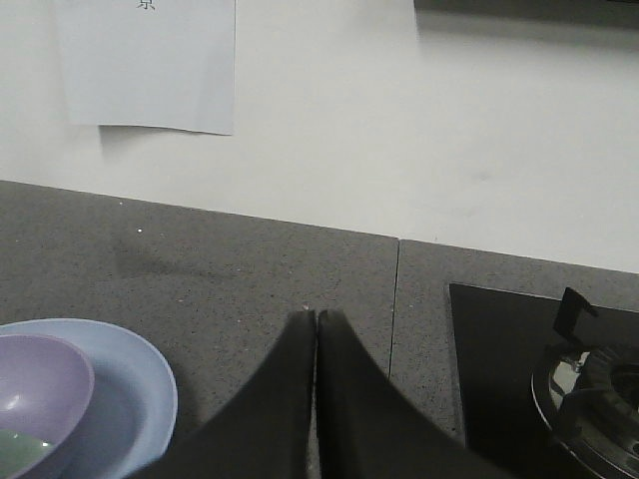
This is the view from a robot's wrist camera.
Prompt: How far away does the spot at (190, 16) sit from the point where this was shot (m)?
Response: 0.581

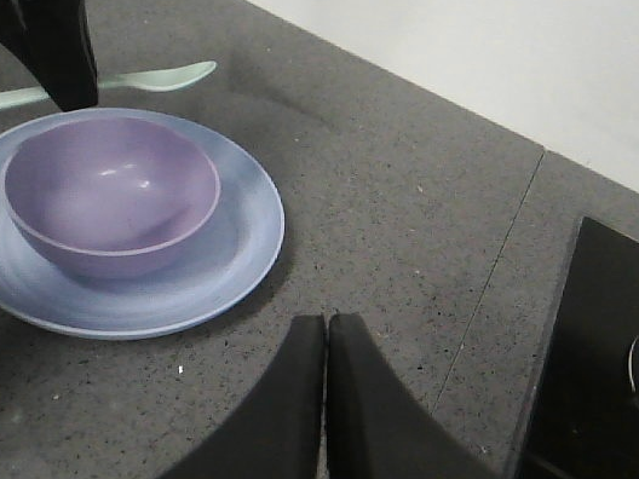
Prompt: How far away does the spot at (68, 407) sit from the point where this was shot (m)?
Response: 0.340

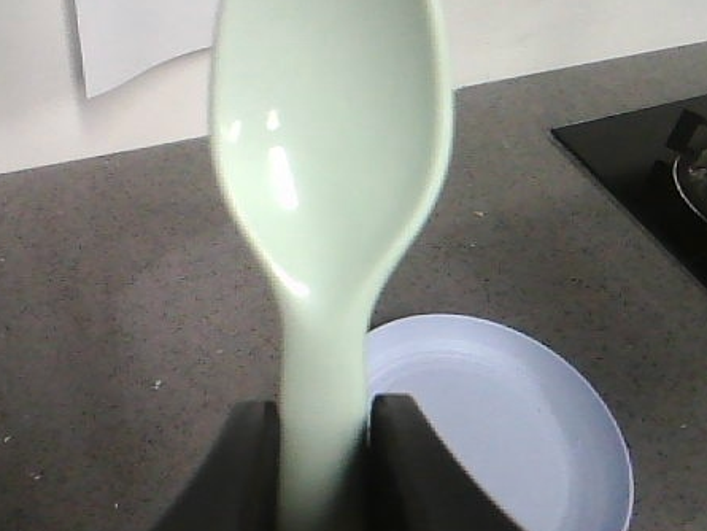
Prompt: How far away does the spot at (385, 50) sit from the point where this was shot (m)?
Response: 0.135

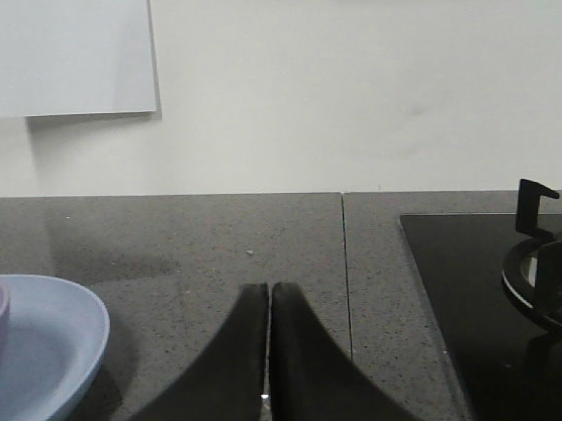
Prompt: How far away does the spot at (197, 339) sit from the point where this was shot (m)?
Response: 0.340

